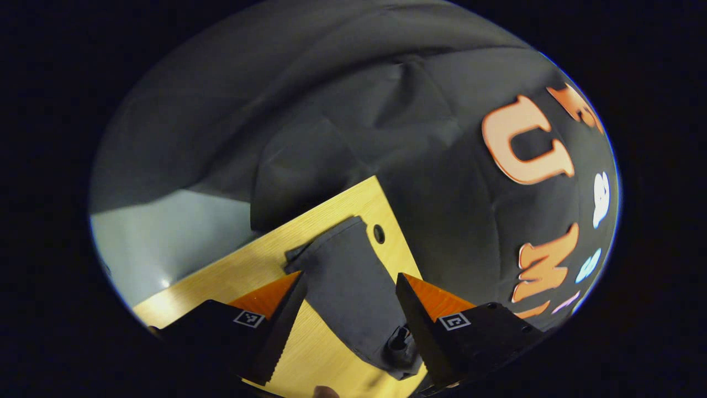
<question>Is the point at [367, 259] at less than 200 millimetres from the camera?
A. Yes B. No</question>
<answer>B.</answer>
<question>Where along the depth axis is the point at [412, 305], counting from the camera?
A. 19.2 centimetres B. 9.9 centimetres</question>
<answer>B.</answer>
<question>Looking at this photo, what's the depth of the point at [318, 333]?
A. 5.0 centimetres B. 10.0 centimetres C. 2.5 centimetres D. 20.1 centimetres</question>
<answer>D.</answer>
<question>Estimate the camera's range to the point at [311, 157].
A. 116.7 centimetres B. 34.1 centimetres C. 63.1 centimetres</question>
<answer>C.</answer>
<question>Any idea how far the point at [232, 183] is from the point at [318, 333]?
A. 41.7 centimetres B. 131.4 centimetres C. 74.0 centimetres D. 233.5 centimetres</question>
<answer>C.</answer>
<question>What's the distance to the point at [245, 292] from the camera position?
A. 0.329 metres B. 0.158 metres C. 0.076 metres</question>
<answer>B.</answer>
